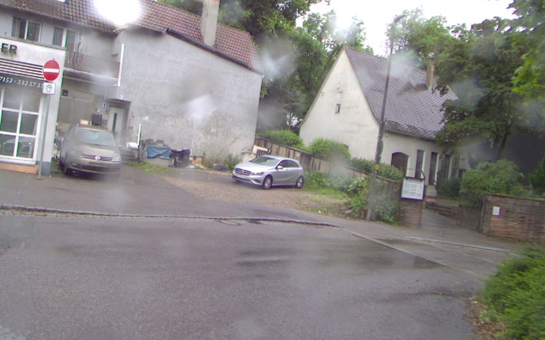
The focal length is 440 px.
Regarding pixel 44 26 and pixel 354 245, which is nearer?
pixel 354 245

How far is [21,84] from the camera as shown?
11811 mm

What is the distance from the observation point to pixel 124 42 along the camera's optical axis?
23.2 meters

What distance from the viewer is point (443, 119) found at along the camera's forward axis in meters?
35.9

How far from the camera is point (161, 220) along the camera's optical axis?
9.65 metres

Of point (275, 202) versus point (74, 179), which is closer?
point (74, 179)

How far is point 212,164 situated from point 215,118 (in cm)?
280

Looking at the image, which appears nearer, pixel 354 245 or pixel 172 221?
pixel 172 221

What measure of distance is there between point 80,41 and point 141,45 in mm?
3275

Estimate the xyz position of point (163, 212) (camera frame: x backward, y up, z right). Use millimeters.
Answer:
(-10459, -1007, -2659)

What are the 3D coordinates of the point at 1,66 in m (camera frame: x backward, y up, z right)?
(-12.72, 3.08, -8.39)

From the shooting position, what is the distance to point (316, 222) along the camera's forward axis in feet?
46.9

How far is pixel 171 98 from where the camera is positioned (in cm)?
2497

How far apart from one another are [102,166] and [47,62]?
371 centimetres

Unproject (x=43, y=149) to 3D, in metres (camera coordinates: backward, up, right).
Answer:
(-12.83, 0.60, -7.03)

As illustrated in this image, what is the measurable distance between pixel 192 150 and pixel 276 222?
46.3 feet

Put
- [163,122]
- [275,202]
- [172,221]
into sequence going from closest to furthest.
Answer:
[172,221] < [275,202] < [163,122]

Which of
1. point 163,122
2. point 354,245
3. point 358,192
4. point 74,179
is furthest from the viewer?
point 163,122

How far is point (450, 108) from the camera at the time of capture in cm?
2965

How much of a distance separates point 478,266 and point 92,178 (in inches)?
455

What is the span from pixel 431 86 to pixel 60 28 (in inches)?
1133

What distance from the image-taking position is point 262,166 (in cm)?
1983

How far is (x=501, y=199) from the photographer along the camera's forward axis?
68.7ft
